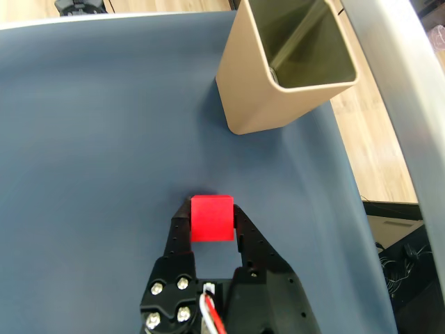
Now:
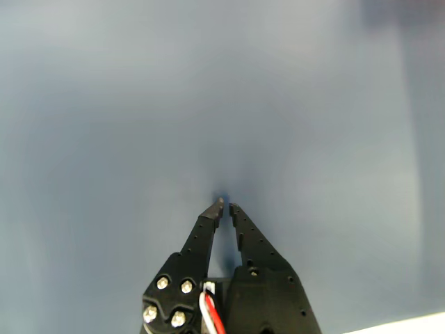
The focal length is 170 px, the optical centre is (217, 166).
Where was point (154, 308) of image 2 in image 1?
on the gripper
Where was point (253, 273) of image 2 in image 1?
on the gripper
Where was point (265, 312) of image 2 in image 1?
on the gripper
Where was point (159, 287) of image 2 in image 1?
on the gripper
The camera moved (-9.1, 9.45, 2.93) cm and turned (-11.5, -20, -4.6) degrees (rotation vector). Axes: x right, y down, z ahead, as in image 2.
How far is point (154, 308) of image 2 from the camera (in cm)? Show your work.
In image 1: it moves with the camera, so can't triangulate
Depth: about 7.1 cm
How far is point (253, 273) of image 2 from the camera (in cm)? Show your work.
In image 1: it moves with the camera, so can't triangulate
Depth: about 8.1 cm
